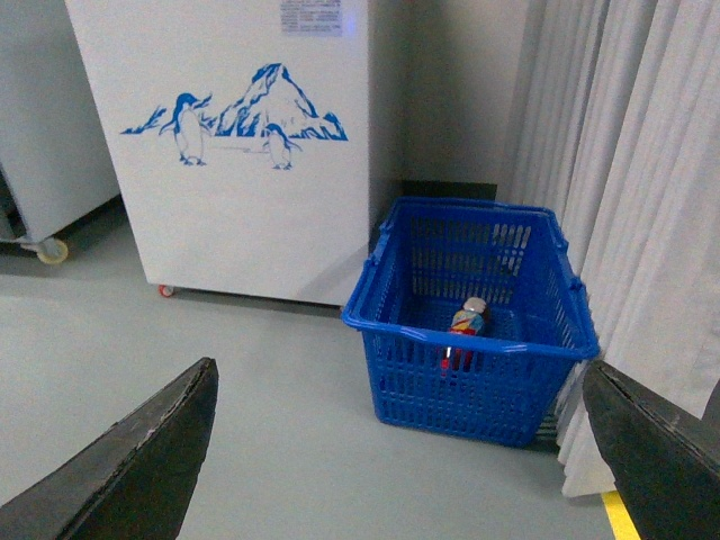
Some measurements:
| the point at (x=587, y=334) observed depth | 22.2 inches. |
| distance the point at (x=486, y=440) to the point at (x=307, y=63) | 25.9 inches. |
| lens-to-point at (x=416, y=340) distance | 23.2 inches. |
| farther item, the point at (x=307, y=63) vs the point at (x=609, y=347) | The point at (x=307, y=63). |
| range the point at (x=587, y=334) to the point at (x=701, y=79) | 12.0 inches. |
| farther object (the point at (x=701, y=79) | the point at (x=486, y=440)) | The point at (x=486, y=440). |
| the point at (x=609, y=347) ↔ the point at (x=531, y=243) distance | 15.3 inches. |
